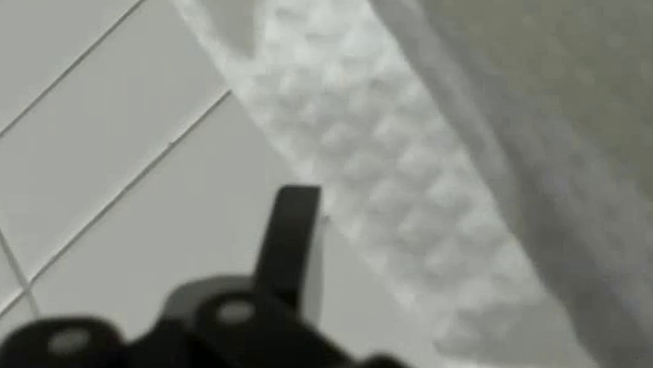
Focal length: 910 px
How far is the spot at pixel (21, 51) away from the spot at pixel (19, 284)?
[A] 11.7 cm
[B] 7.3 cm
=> A
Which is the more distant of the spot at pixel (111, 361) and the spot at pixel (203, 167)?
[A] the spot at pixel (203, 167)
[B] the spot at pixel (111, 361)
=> A
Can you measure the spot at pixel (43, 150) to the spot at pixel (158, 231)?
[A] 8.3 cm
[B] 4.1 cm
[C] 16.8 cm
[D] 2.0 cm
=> A
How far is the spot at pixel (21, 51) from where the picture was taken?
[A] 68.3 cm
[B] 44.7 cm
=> B
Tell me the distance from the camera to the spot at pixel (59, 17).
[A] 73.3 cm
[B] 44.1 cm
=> B
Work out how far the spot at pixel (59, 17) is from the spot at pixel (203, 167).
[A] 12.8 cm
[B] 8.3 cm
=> A
